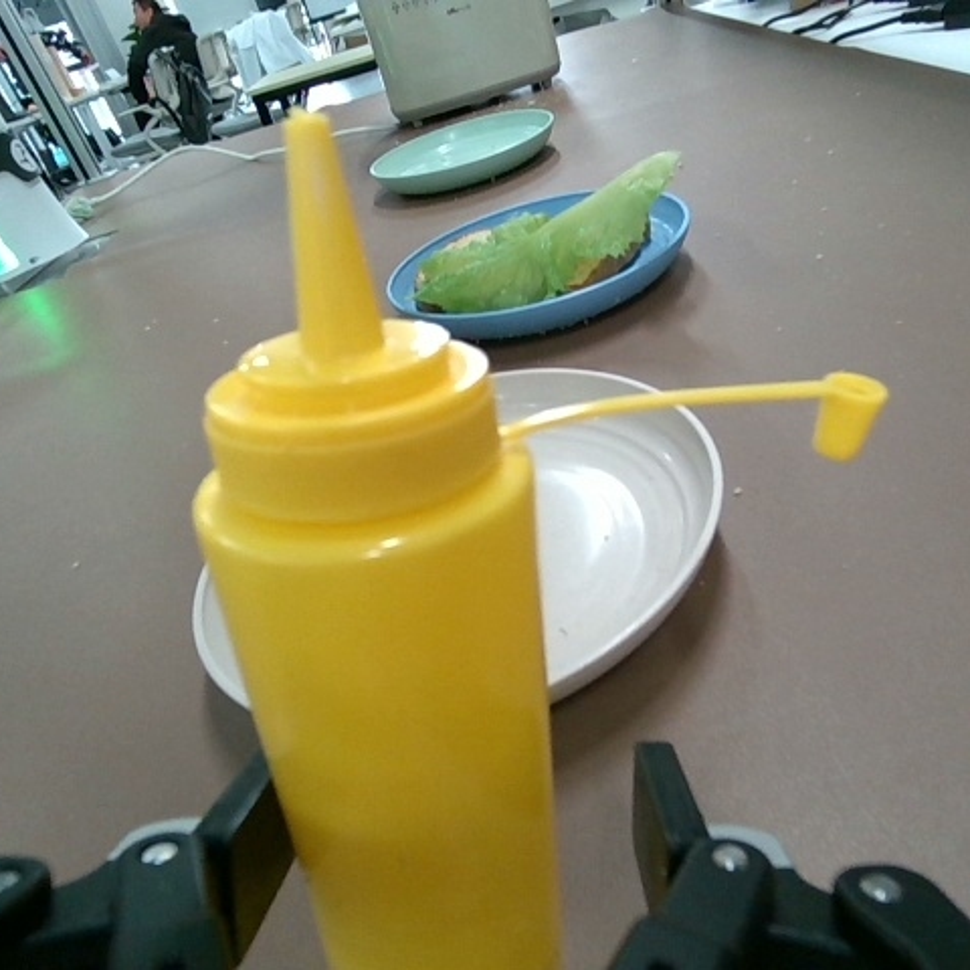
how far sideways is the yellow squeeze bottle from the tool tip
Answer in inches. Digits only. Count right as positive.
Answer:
-0.3
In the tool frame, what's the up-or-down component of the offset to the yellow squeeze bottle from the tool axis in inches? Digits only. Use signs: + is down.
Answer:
-2.6
